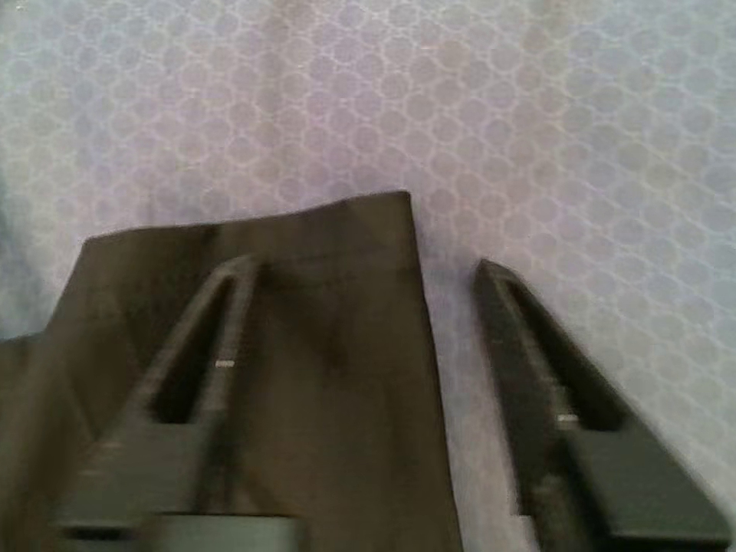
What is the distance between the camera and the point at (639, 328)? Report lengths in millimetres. It's roughly 124 mm from the lens.
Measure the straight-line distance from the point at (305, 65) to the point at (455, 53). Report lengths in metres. They're about 0.039 m apart.
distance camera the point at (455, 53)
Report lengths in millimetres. The point at (455, 53) sits about 129 mm away.
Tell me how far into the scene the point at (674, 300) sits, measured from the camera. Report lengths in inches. About 4.9 in from the camera.
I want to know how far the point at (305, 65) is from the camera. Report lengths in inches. The depth is 5.2 in.
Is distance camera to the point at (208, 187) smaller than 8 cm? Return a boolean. false
